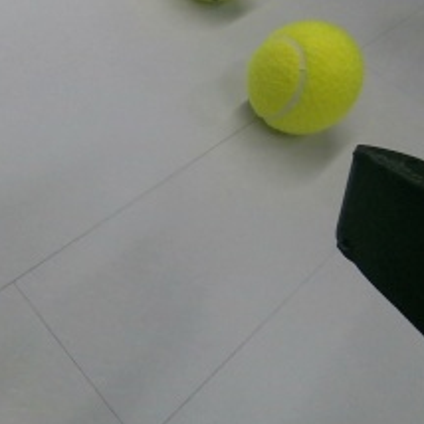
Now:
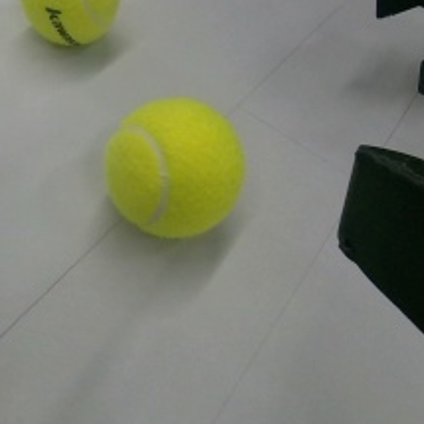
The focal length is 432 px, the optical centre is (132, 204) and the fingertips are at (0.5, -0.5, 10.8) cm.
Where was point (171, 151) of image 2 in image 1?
[310, 50]
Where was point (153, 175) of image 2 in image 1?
[293, 68]
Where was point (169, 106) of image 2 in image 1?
[309, 22]
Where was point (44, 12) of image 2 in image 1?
out of view
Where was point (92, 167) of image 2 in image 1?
[228, 84]
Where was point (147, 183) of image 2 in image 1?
[288, 75]
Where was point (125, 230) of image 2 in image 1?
[254, 130]
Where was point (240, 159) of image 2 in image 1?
[362, 68]
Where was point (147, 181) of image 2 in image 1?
[288, 73]
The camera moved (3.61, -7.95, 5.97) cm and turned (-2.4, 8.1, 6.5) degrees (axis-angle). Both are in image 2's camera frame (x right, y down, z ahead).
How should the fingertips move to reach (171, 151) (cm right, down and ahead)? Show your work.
Same point in image 1: (310, 50)
Lens distortion: small
Corrected for the turn = (310, 50) rotated by (2.4, -8.1, -6.5) degrees = (226, 21)
Disparity in y = 21 - 151 = -130 px
Pixels from centre = 21 - 204 = -183 px
Depth = (focal length * move down - pixels from centre * move ahead) / disparity = (432 * (-7.95) - (-183) * 5.97) / (-130) = (-3434.4 - (-1092.51)) / (-130) = -2341.89 / (-130) = 18.0 cm
Right of the camera = (x - centre x) * depth / focal length = (171 - 132) * 18.0 / 432 = 1.6 cm
Down from the camera = (y - centre y) * depth / focal length = (151 - 204) * 18.0 / 432 = -2.2 cm
Offset = (right, down, depth) - fingertips = (1.6, -2.2, 18.0) - (0.5, -0.5, 10.8) = (1.1, -1.7, 7.2) cm
Between the fingers? no
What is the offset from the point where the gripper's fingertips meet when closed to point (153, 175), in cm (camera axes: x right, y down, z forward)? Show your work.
Same point in image 1: (293, 68)
Lens distortion: small
Corrected for the turn = (293, 68) rotated by (2.4, -8.1, -6.5) degrees = (212, 40)
Disparity in y = 40 - 175 = -135 px
Pixels from centre = 40 - 204 = -164 px
Depth = (focal length * move down - pixels from centre * move ahead) / disparity = (432 * (-7.95) - (-164) * 5.97) / (-135) = (-3434.4 - (-979.08)) / (-135) = -2455.32 / (-135) = 18.2 cm
Right of the camera = (x - centre x) * depth / focal length = (153 - 132) * 18.2 / 432 = 0.9 cm
Down from the camera = (y - centre y) * depth / focal length = (175 - 204) * 18.2 / 432 = -1.2 cm
Offset = (right, down, depth) - fingertips = (0.9, -1.2, 18.2) - (0.5, -0.5, 10.8) = (0.4, -0.7, 7.4) cm
Between the fingers? no
